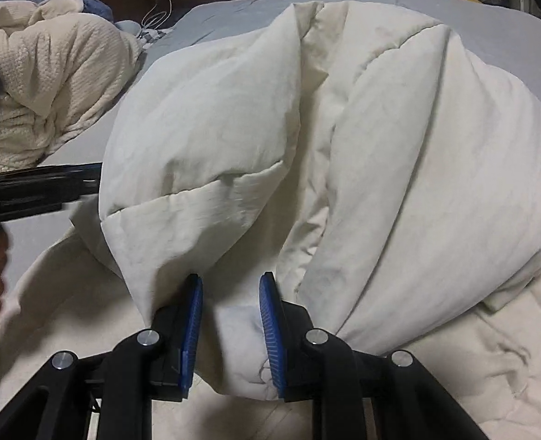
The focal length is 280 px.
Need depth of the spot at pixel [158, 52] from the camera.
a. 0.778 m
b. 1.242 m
a. 0.778 m
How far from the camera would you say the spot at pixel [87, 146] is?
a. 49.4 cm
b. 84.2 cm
a. 49.4 cm
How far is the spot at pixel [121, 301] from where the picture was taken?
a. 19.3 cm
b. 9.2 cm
a. 19.3 cm
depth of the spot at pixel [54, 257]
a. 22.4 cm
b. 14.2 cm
a. 22.4 cm
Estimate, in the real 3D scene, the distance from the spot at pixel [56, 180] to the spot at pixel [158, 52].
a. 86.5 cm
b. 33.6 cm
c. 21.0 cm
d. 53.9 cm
a. 86.5 cm
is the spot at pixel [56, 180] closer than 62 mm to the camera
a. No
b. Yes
a. No
